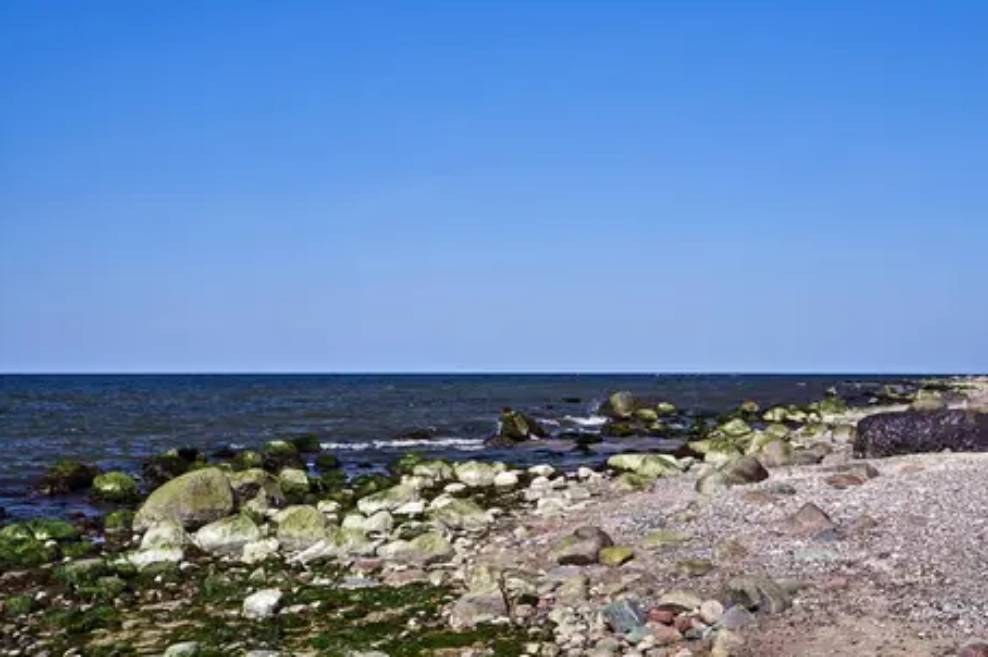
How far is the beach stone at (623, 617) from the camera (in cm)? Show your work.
Edges: (601, 617), (645, 617)
True span ≈ 35.8 cm
Span in the image = 645 − 601 = 44 px
Focal length ≈ 1050 px
Depth = focal length × true span ÷ span in the image = 1050 × 35.8 ÷ 44 = 854.3 cm
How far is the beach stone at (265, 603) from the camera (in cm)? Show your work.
Edges: (241, 608), (283, 599)
True span ≈ 41.0 cm
Span in the image = √((283 − 241)² + (608 − 599)²) = 43 px
Depth = focal length × true span ÷ span in the image = 1050 × 41.0 ÷ 43 = 1001.2 cm
